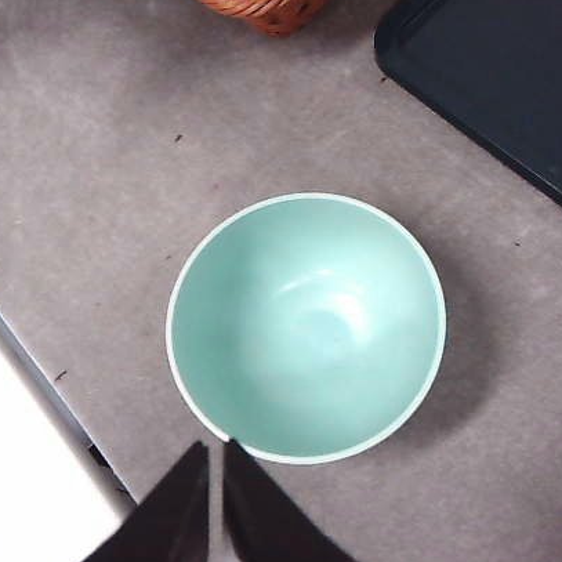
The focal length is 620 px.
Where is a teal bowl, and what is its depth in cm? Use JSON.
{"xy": [307, 323], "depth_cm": 32.3}
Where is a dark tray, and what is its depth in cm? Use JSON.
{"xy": [530, 65], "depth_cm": 32.3}
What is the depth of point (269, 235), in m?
0.308
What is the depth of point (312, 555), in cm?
7.9
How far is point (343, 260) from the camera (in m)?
0.312
